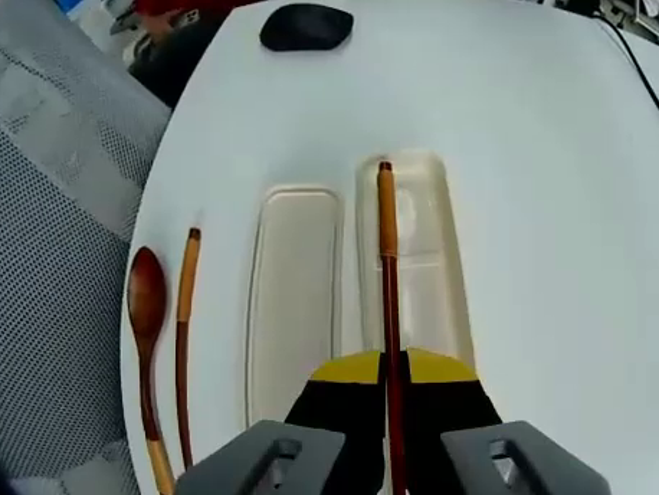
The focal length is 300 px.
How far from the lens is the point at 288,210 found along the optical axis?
0.647 feet

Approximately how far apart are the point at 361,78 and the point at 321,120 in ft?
0.19

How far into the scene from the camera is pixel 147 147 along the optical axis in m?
0.24

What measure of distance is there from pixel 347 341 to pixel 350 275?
38mm

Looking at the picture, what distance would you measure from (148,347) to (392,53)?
1.031 ft

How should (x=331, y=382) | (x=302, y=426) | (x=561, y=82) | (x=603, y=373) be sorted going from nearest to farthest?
(x=302, y=426)
(x=331, y=382)
(x=603, y=373)
(x=561, y=82)

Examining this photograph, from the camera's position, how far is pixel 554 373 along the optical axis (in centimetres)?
13.4

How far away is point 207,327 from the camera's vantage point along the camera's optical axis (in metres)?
0.18

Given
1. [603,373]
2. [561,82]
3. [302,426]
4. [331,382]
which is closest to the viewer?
[302,426]

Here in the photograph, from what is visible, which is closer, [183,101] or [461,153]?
[461,153]

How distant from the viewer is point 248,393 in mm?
163

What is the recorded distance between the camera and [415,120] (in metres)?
0.21

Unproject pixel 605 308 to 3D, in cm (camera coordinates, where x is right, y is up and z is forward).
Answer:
(17.7, -4.8, 13.7)

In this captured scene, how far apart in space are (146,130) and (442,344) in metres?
0.30

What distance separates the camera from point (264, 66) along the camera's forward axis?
25.8 cm

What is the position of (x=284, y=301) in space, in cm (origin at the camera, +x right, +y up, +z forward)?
(-2.7, -3.2, 17.8)

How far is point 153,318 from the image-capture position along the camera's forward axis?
17.8cm

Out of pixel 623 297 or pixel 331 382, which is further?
pixel 623 297

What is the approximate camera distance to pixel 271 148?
0.22 metres

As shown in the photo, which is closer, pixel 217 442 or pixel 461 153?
pixel 217 442

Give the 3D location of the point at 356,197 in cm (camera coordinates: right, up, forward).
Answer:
(1.7, 3.2, 19.2)

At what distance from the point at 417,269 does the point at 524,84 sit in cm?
20.8

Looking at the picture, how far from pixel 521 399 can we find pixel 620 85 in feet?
1.19
